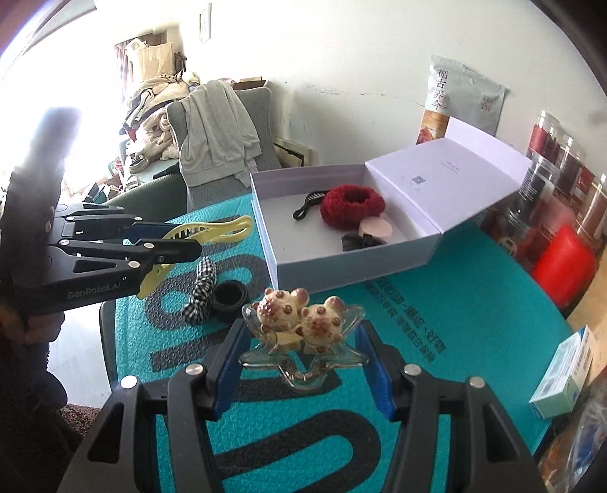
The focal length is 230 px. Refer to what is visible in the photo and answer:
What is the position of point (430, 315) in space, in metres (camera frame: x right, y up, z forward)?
(0.148, -0.065, 0.232)

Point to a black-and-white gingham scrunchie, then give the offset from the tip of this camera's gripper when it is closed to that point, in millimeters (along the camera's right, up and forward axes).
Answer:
(199, 299), offset (-106, -5, 90)

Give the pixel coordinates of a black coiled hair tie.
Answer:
(228, 301)

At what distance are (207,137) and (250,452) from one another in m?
0.923

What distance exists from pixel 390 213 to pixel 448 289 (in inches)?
6.37

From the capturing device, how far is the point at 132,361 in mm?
180

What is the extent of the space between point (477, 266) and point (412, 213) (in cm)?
13.2

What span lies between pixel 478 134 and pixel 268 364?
50.8 centimetres

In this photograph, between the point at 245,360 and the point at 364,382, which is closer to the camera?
the point at 245,360

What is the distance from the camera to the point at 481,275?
10.30 inches

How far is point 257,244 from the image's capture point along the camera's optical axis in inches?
12.43

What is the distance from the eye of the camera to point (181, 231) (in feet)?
0.494

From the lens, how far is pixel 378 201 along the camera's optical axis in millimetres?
325

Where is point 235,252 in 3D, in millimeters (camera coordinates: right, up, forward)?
(-90, 9, 303)

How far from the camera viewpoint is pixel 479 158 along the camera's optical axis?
0.313 meters

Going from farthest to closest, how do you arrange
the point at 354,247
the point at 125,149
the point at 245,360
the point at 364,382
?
the point at 125,149, the point at 354,247, the point at 364,382, the point at 245,360

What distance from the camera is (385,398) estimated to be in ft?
0.220

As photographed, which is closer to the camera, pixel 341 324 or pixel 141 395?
pixel 141 395

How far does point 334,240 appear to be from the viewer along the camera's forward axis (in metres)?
0.323
